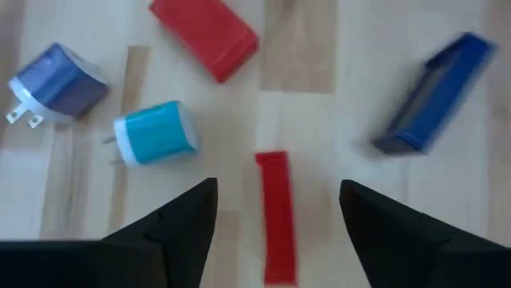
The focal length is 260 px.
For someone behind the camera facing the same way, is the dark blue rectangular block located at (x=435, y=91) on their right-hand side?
yes
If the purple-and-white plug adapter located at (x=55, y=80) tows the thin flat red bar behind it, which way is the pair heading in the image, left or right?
left
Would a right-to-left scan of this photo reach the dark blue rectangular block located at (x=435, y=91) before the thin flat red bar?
yes
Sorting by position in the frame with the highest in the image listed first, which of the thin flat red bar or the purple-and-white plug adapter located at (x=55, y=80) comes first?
the purple-and-white plug adapter
